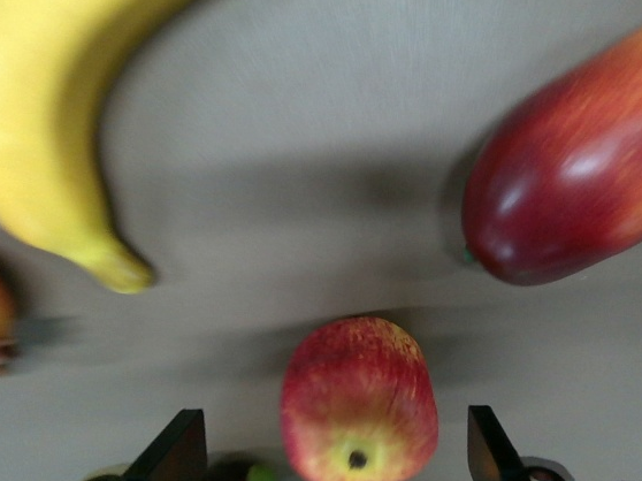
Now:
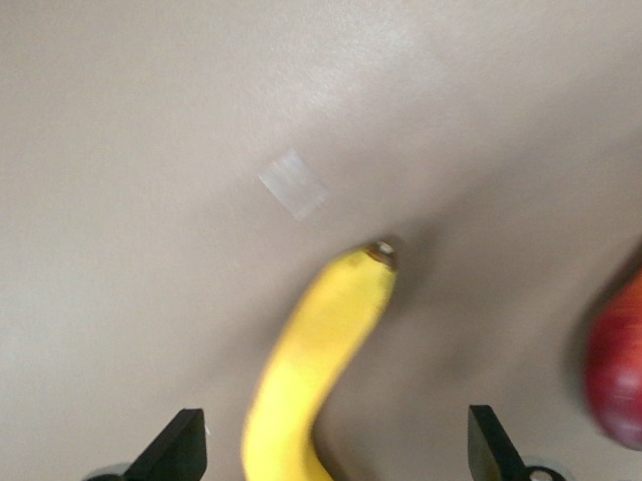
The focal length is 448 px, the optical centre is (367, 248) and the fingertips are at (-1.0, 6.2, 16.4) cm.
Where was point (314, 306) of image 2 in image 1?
out of view
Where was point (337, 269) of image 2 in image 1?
out of view
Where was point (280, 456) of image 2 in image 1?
[4, 81]
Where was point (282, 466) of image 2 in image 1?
[3, 97]
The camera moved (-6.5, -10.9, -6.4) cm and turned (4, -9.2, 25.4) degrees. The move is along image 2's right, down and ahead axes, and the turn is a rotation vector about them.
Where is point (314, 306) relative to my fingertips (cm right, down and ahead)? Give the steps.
Match in image 1: out of view, so can't triangulate
Estimated depth ≈ 22.3 cm
Right of the camera = (x − centre x) × depth / focal length = (314 − 367) × 22.3 / 448 = -2.6 cm
Down from the camera = (y − centre y) × depth / focal length = (306 − 248) × 22.3 / 448 = 2.9 cm
From the fingertips = (right, down, depth) − fingertips = (-2.6, 2.9, 22.3) − (-1.0, 6.2, 16.4) = (-1.6, -3.3, 5.9) cm
If I closed now, would that point be between the fingertips? no
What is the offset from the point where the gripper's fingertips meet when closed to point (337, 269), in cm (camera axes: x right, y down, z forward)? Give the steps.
Match in image 1: out of view, so can't triangulate
Estimated depth ≈ 22.5 cm
Right of the camera = (x − centre x) × depth / focal length = (337 − 367) × 22.5 / 448 = -1.5 cm
Down from the camera = (y − centre y) × depth / focal length = (269 − 248) × 22.5 / 448 = 1.1 cm
From the fingertips = (right, down, depth) − fingertips = (-1.5, 1.1, 22.5) − (-1.0, 6.2, 16.4) = (-0.5, -5.1, 6.1) cm
If I closed now, would that point be between the fingertips? no
